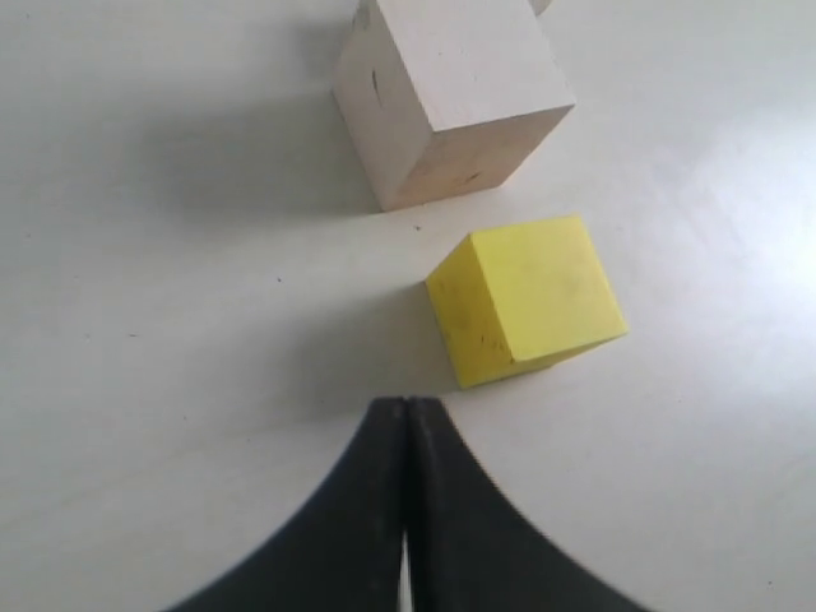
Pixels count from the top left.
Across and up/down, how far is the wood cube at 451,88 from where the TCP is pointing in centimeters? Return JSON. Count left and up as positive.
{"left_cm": -1.8, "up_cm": 5.3}

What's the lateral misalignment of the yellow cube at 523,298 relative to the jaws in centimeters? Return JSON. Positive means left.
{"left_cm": -4.9}

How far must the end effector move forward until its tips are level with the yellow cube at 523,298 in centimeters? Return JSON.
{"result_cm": 14.7}

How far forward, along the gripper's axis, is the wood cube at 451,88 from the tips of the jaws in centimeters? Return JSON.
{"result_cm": 18.4}

